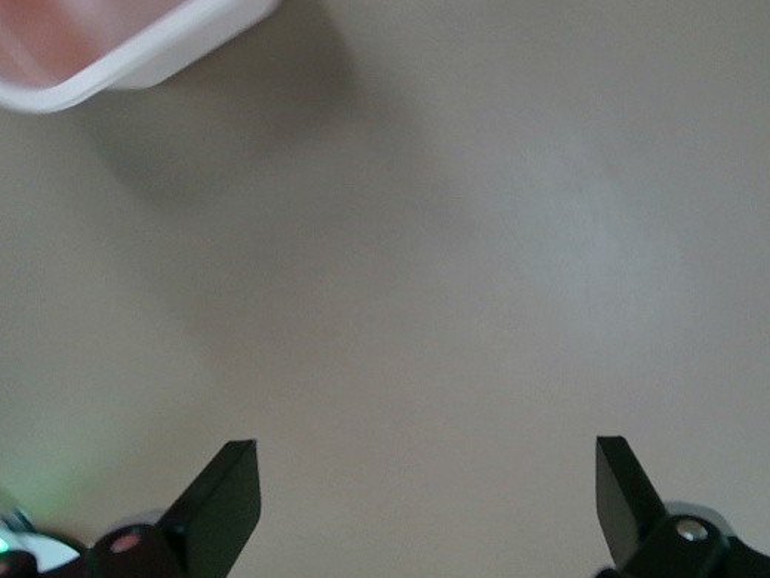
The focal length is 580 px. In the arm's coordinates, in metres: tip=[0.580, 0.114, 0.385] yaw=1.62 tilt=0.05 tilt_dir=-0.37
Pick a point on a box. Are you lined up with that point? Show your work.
Box: pixel (182, 22)
Going straight down, the gripper lands at: (458, 236)
Gap right in the picture ~ -0.173 m
Gap up in the picture ~ 0.167 m
Picture right, in the arm's axes = (cos(yaw), sin(yaw)) = (cos(1.62), sin(1.62)) = (-0.049, 0.999)
Picture up, in the arm's axes = (-sin(yaw), cos(yaw)) = (-0.999, -0.049)
Move = gap right * picture right + gap up * picture up = -0.173 * (-0.049, 0.999) + 0.167 * (-0.999, -0.049) = (-0.158, -0.181) m
Target = tip + move = (0.580, 0.114) + (-0.158, -0.181) = (0.422, -0.067) m
Length of the move = sqrt((-0.158)**2 + (-0.181)**2) = 0.240 m
Lined up (within 0.02 m)? 0.240 >= 0.02, so no
